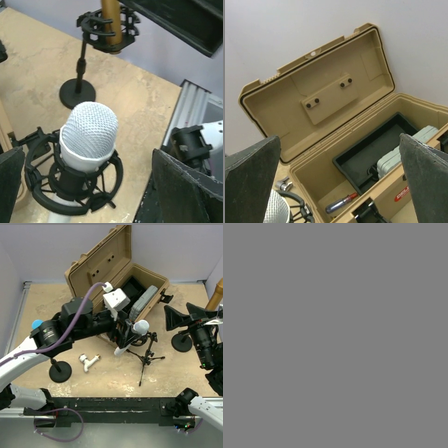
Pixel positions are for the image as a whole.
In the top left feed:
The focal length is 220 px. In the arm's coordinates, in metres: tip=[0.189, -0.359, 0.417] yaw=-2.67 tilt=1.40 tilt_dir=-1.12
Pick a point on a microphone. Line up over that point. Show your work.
Microphone: at (88, 133)
Going straight down, the gripper lands at: (84, 172)
Offset right in the picture ~ 0.001 m
Offset up in the picture ~ 0.020 m
Picture right, in the arm's axes = (cos(yaw), sin(yaw)) = (cos(-2.67), sin(-2.67)) = (-0.891, -0.454)
Picture up, in the arm's axes = (-sin(yaw), cos(yaw)) = (0.454, -0.891)
Move = offset right * picture right + offset up * picture up = 0.001 * (-0.891, -0.454) + 0.020 * (0.454, -0.891) = (0.008, -0.018) m
Goal = tip + move = (0.189, -0.359) + (0.008, -0.018) = (0.197, -0.377) m
Length of the move = sqrt(0.008**2 + (-0.018)**2) = 0.01970 m
Lined up already (within 0.02 m)? 0.01970 < 0.02, so yes
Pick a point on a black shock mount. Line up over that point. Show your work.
Black shock mount: at (74, 189)
Going straight down, the gripper lands at: (84, 172)
Offset right in the picture ~ -0.007 m
Offset up in the picture ~ -0.010 m
Picture right, in the arm's axes = (cos(yaw), sin(yaw)) = (cos(-2.67), sin(-2.67)) = (-0.891, -0.454)
Picture up, in the arm's axes = (-sin(yaw), cos(yaw)) = (0.454, -0.891)
Move = offset right * picture right + offset up * picture up = -0.007 * (-0.891, -0.454) + (-0.010) * (0.454, -0.891) = (0.002, 0.012) m
Goal = tip + move = (0.189, -0.359) + (0.002, 0.012) = (0.191, -0.347) m
Length of the move = sqrt(0.002**2 + 0.012**2) = 0.012 m
Lined up already (within 0.02 m)? 0.012 < 0.02, so yes
